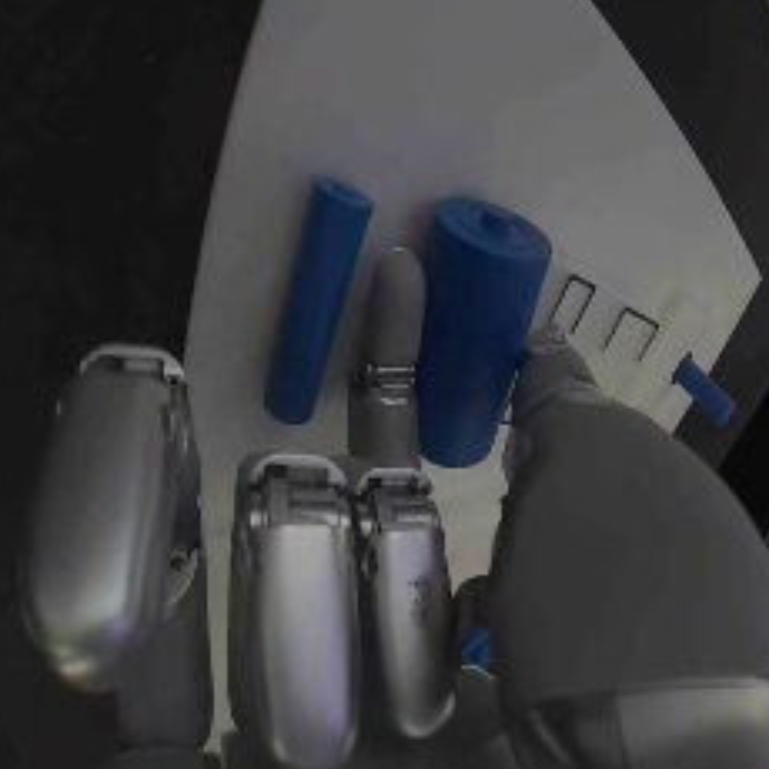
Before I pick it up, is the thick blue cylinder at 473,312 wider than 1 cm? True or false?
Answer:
True
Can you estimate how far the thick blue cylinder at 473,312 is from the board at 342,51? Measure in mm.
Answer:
60 mm
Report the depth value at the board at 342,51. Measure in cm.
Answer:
8.7 cm
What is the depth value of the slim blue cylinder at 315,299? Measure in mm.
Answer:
101 mm
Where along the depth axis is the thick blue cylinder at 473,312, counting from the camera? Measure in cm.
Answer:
11.5 cm
